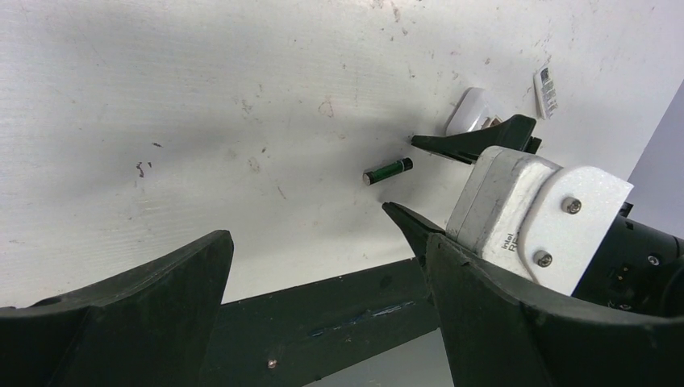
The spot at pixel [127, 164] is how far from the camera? The spot at pixel [127, 164] is at a depth of 180 mm.
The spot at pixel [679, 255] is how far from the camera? The spot at pixel [679, 255] is at a depth of 164 mm.
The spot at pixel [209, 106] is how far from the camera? The spot at pixel [209, 106] is at a depth of 189 mm.
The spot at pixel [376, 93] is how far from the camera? The spot at pixel [376, 93] is at a depth of 244 mm.
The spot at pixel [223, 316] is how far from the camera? The spot at pixel [223, 316] is at a depth of 259 mm.
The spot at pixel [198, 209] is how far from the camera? The spot at pixel [198, 209] is at a depth of 212 mm.
